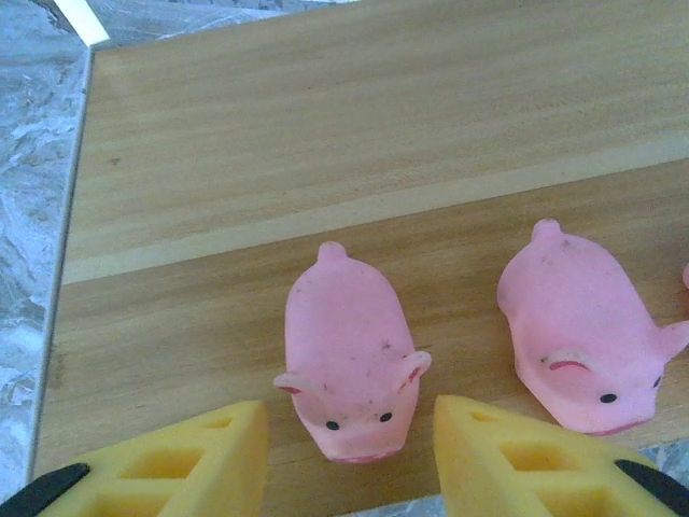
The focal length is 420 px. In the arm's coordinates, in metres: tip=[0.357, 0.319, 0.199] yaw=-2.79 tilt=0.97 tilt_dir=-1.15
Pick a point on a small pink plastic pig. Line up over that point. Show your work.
Small pink plastic pig: pixel (345, 334)
Spot straight below the gripper: (350, 418)
Offset right in the picture: about 0.000 m
Offset up in the picture: about 0.016 m
Picture right, in the arm's axes = (cos(yaw), sin(yaw)) = (cos(-2.79), sin(-2.79)) = (-0.939, -0.344)
Picture up, in the arm's axes = (-sin(yaw), cos(yaw)) = (0.344, -0.939)
Move = offset right * picture right + offset up * picture up = 0.000 * (-0.939, -0.344) + 0.016 * (0.344, -0.939) = (0.006, -0.015) m
Goal = tip + move = (0.357, 0.319) + (0.006, -0.015) = (0.363, 0.304) m
Distance to move = sqrt(0.006^2 + (-0.015)^2) = 0.016 m
Already lined up (within 0.02 m)? 0.016 < 0.02, so yes
